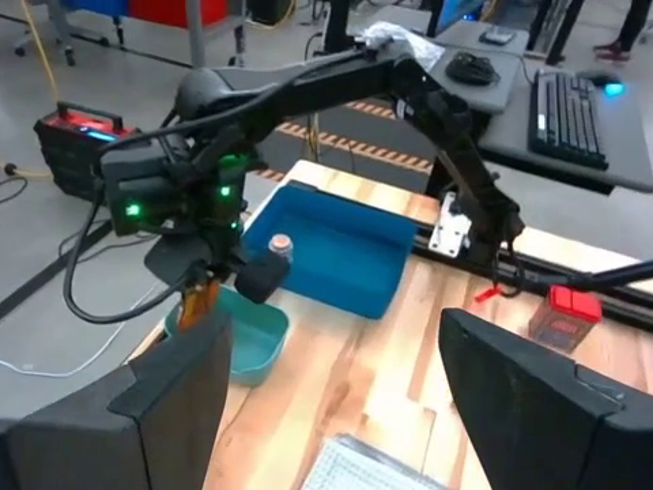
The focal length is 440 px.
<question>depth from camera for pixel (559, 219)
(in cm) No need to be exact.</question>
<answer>~242 centimeters</answer>
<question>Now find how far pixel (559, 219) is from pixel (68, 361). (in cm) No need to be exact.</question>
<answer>~241 centimeters</answer>
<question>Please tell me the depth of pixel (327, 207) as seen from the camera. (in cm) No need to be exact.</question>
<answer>~80 centimeters</answer>
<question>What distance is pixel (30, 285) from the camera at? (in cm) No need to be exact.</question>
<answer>~171 centimeters</answer>
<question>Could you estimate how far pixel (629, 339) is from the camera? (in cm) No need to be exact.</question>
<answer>~71 centimeters</answer>
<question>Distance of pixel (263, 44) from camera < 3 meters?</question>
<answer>no</answer>
